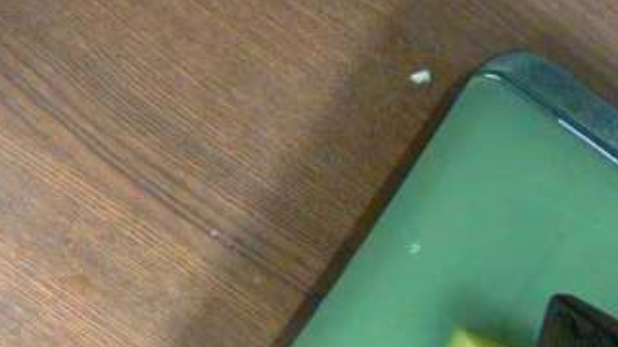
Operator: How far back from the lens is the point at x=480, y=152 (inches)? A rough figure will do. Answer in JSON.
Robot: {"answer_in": 13}
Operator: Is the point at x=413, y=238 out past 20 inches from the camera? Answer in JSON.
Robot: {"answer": false}
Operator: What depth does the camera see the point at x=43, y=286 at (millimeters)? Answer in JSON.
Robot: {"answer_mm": 297}
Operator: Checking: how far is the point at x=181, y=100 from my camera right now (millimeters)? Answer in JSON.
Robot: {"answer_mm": 299}
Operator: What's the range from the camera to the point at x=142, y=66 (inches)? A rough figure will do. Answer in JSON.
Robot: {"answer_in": 12}
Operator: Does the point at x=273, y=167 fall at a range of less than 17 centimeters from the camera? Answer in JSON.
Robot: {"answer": false}
